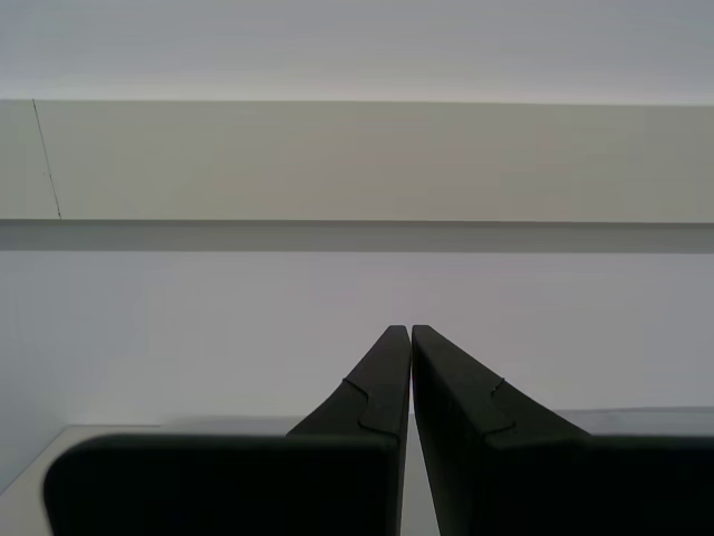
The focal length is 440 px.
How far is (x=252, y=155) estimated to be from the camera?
17.71 inches

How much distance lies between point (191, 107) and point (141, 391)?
38.8 cm

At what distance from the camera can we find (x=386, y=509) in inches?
1.42

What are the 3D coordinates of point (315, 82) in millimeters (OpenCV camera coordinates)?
(-56, -201, 467)

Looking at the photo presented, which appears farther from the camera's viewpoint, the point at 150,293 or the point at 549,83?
the point at 150,293

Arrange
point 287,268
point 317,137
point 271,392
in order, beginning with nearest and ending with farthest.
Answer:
point 317,137
point 287,268
point 271,392

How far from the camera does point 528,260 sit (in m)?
0.55

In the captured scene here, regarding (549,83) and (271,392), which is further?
(271,392)

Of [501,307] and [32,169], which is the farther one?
[501,307]

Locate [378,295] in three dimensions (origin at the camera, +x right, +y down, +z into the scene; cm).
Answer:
(1.5, 3.1, 55.7)

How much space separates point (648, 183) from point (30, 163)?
652mm

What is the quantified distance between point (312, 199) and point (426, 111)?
0.15 meters

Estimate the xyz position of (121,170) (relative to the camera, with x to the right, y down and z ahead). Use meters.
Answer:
(-0.256, -0.104, 0.452)

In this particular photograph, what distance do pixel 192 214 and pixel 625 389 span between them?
608mm

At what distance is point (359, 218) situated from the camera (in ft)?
1.56

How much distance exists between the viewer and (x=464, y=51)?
1.511 feet

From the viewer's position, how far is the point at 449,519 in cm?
7.3

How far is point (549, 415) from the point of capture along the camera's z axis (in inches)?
2.45

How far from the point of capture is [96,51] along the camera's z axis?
45.2 cm

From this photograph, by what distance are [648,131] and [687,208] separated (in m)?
0.10

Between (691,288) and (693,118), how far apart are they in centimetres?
22.6

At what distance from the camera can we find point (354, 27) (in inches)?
17.75

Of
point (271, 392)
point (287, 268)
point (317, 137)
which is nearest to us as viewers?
point (317, 137)
